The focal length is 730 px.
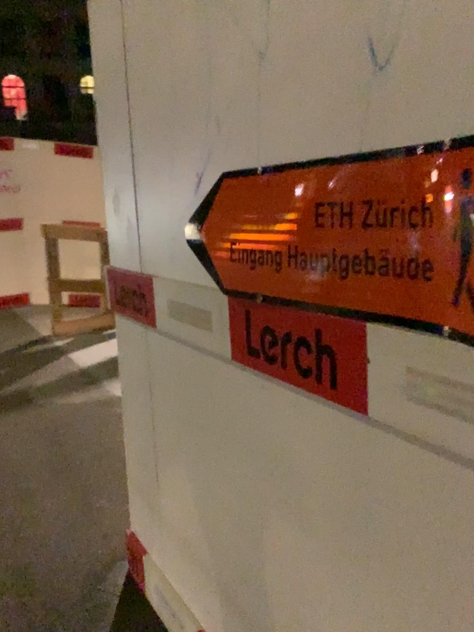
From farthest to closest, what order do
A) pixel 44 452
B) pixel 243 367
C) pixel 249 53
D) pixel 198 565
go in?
pixel 44 452, pixel 198 565, pixel 243 367, pixel 249 53

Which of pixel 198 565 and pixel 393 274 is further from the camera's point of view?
pixel 198 565

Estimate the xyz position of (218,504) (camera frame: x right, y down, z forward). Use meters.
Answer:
(-0.04, 0.46, 1.78)

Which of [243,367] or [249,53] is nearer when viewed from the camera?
[249,53]

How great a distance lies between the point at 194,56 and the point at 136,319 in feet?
2.79

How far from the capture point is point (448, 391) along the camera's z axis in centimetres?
94

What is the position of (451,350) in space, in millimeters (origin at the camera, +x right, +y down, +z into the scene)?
(272, 44, 930)

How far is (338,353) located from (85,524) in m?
2.19

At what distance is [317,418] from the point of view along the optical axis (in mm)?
1305

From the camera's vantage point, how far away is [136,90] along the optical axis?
1979 mm

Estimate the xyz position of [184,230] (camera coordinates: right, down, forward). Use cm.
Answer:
(-12, -19, 167)

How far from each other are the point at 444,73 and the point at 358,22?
197 mm

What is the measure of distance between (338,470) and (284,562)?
0.34 m

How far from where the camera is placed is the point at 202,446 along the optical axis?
186 cm

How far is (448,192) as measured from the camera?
0.92m

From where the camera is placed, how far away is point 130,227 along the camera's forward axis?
2.08 m

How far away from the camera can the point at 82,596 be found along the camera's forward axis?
2.48 meters

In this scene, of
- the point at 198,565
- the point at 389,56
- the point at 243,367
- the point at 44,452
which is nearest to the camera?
the point at 389,56

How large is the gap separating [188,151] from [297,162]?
50cm

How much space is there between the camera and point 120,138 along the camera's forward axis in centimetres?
211

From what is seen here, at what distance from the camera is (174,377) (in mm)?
2000

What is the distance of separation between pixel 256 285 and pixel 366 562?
1.73ft
